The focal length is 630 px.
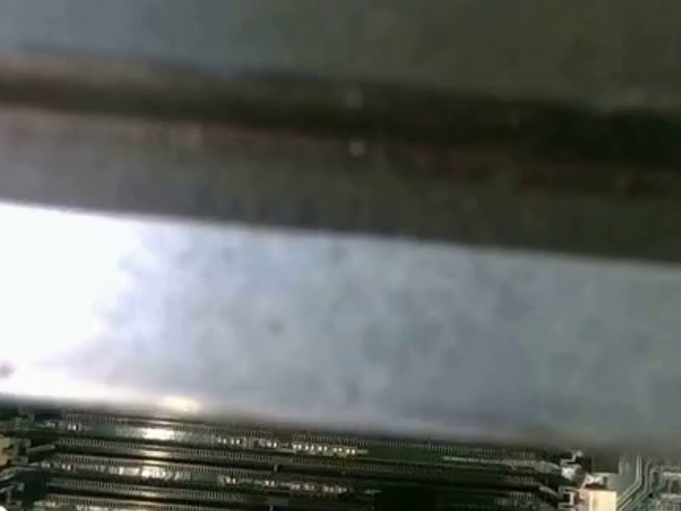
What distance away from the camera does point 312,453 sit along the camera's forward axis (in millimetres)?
163

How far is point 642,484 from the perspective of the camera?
0.162 meters

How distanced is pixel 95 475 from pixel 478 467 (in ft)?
0.328

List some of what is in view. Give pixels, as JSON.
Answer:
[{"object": "grey case wall", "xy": [339, 290]}]

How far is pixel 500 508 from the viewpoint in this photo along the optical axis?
15.7cm

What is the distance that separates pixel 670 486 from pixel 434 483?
6.5cm

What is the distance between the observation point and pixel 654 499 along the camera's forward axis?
0.162m

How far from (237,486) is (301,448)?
1.9 centimetres

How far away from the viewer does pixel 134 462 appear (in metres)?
0.163

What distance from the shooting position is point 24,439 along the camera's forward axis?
0.155m

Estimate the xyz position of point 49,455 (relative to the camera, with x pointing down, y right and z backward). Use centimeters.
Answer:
(5.1, -7.5, -16.1)

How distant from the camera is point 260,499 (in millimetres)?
161

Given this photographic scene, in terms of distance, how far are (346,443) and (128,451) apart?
57mm

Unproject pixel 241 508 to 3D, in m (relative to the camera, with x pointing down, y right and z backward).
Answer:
(0.066, -0.026, -0.161)

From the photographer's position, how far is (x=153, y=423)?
0.164 meters
